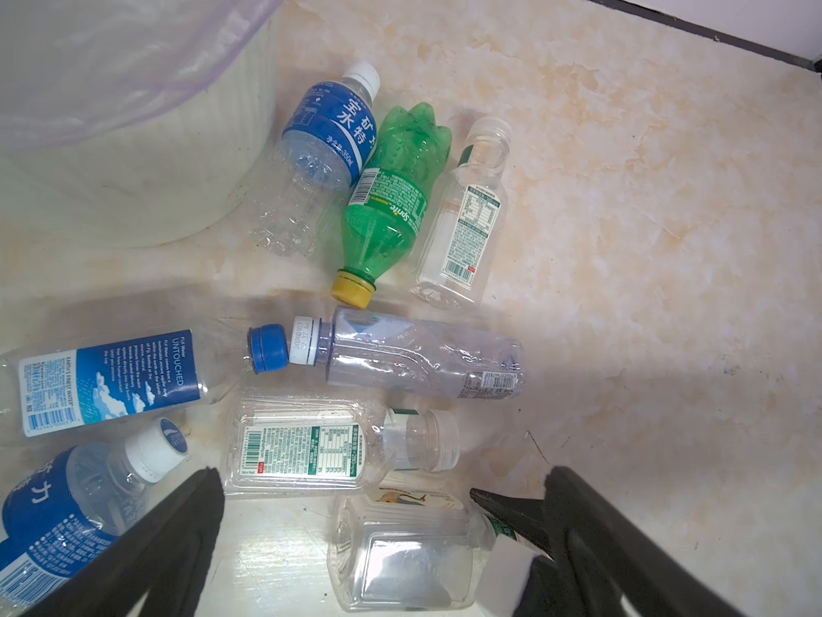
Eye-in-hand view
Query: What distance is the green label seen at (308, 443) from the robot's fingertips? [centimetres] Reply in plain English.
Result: The distance from the fingertips to the green label seen at (308, 443) is 13.3 cm.
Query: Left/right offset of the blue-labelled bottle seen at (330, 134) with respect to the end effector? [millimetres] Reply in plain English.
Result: With respect to the gripper tips, the lateral displacement of the blue-labelled bottle seen at (330, 134) is 32 mm left.
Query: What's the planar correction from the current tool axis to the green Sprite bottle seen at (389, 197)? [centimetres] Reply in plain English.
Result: The alignment correction needed for the green Sprite bottle seen at (389, 197) in the gripper's frame is 1.0 cm right and 3.4 cm up.
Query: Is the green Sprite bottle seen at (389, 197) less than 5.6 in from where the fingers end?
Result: No
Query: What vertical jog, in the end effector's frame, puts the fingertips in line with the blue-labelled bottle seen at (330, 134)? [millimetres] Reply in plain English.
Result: The gripper's vertical error to the blue-labelled bottle seen at (330, 134), expressed in its own frame, is 73 mm up.
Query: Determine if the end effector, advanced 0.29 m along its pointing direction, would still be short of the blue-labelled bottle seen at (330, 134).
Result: No
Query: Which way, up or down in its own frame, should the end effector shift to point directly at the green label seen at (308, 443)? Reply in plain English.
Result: To aim directly at the green label seen at (308, 443), the end effector must shift, in its own frame, down.
